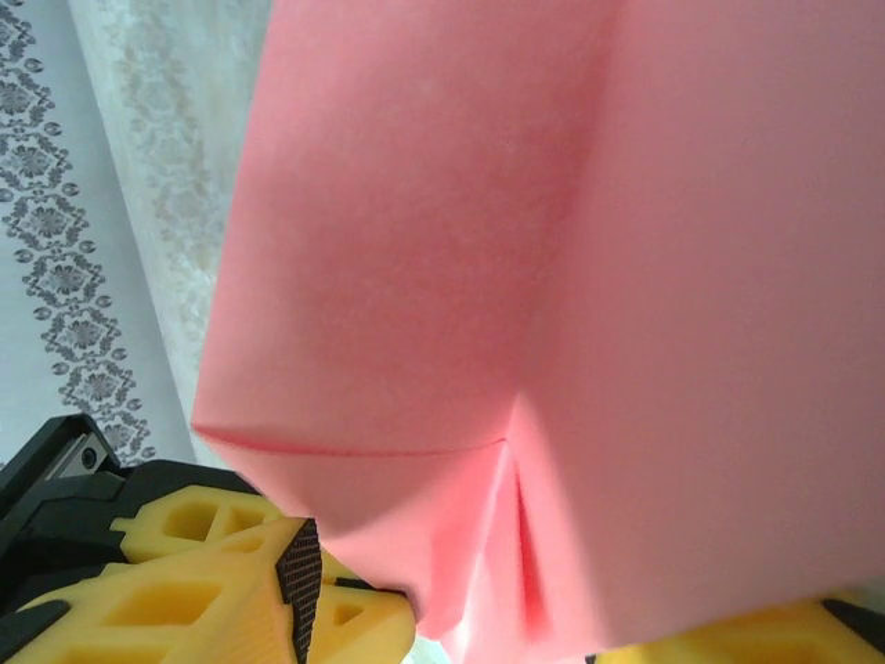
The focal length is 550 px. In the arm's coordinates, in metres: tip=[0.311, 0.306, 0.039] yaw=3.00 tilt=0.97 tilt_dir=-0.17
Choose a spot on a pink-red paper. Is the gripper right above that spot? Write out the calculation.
Pink-red paper: at (548, 325)
Spot straight below the gripper: (524, 502)
Offset right in the image ~ -0.001 m
Offset up in the image ~ 0.035 m
Image right, in the arm's axes = (cos(yaw), sin(yaw)) = (cos(3.00), sin(3.00)) = (-0.990, 0.141)
Image up, in the arm's axes = (-sin(yaw), cos(yaw)) = (-0.141, -0.990)
Move = offset right * image right + offset up * image up = -0.001 * (-0.990, 0.141) + 0.035 * (-0.141, -0.990) = (-0.004, -0.035) m
Goal = tip + move = (0.311, 0.306) + (-0.004, -0.035) = (0.307, 0.271) m
Length of the move = sqrt((-0.004)**2 + (-0.035)**2) = 0.035 m
Lined up (within 0.02 m)? 0.035 >= 0.02, so no
